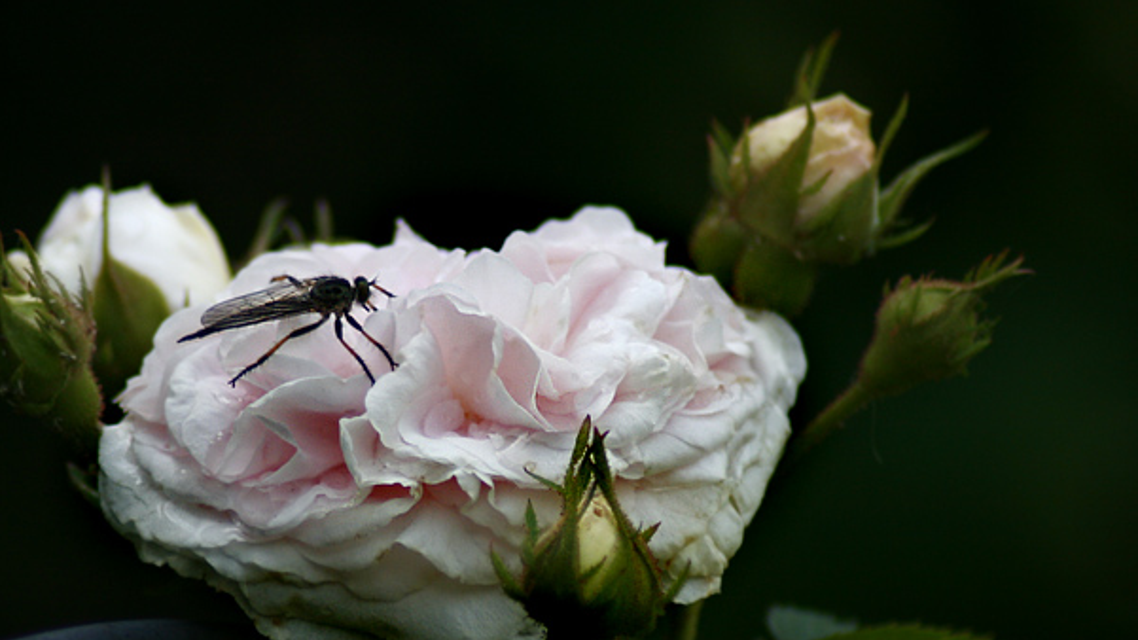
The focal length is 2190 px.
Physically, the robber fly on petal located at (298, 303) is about 1.8 centimetres in length.
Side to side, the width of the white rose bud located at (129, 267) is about 1.9 centimetres.
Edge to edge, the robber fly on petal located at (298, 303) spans 0.6 centimetres.
